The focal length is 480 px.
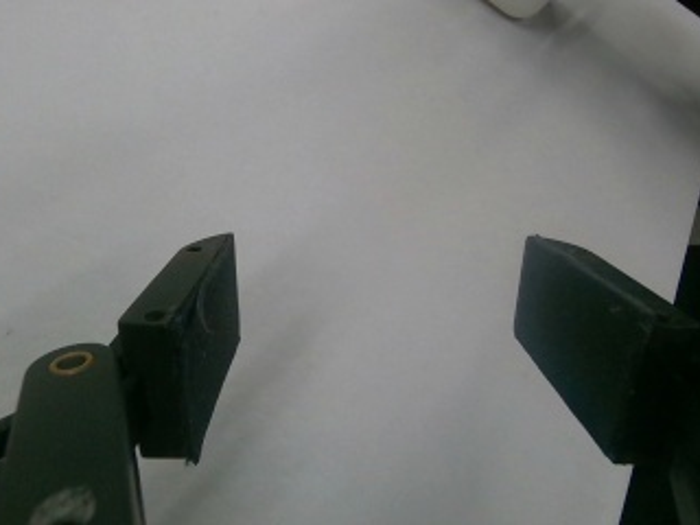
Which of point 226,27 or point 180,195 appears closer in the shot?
point 180,195

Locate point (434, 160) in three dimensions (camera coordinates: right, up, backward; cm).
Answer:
(4.0, 4.9, -23.0)

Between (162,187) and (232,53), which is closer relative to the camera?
(162,187)

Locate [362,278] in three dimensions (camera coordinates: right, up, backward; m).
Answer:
(0.004, -0.006, -0.181)

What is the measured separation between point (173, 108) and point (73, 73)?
0.129ft

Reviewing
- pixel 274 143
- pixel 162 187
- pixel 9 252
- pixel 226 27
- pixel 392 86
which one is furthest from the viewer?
pixel 392 86

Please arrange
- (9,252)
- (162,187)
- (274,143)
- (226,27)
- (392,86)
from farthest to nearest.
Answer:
(392,86), (226,27), (274,143), (162,187), (9,252)

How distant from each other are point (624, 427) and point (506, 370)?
10.8cm

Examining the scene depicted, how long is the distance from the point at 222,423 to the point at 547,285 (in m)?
0.098

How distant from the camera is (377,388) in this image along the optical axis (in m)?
0.162

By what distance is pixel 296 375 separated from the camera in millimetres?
154

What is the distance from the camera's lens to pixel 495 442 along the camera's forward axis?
0.167 meters

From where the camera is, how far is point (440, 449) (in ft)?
0.522

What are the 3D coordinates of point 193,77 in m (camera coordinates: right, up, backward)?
(-0.067, 0.079, -0.201)

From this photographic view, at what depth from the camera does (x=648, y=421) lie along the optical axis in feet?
0.252

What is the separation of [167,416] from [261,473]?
0.072 meters

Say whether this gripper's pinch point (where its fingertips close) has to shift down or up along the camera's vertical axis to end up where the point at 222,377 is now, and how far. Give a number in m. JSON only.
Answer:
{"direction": "down", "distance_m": 0.021}

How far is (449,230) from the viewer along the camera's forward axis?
8.28 inches

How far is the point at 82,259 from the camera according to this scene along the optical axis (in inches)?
5.78

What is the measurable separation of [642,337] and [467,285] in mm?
124

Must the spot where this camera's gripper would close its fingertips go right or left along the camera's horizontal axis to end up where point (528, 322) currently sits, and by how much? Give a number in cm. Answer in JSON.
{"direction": "right", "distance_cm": 3.5}

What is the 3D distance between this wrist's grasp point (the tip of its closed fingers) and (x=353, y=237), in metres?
0.079

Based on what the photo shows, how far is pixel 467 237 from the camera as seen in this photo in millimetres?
212

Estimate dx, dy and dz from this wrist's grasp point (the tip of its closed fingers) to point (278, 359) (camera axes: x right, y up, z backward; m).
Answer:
(-0.028, -0.030, -0.042)

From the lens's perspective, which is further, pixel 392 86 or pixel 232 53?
pixel 392 86

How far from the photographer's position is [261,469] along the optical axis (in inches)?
5.36
